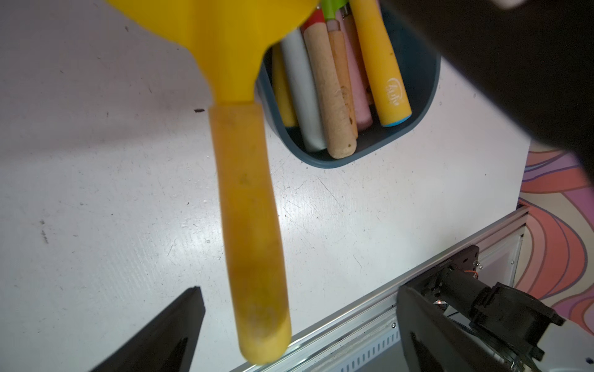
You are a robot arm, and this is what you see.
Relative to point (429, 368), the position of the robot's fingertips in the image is higher.
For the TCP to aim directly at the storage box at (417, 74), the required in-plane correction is 0.114 meters to the right and 0.085 meters up.
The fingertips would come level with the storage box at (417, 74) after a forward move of 0.157 meters.
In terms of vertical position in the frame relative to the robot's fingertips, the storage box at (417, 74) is further up.
